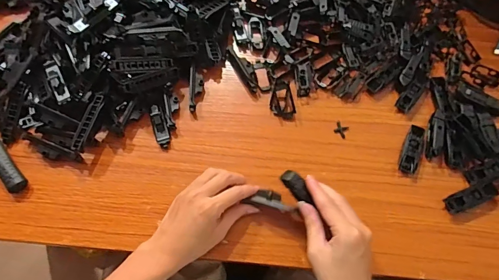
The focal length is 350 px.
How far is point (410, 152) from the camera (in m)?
0.442
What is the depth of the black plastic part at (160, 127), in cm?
45.1
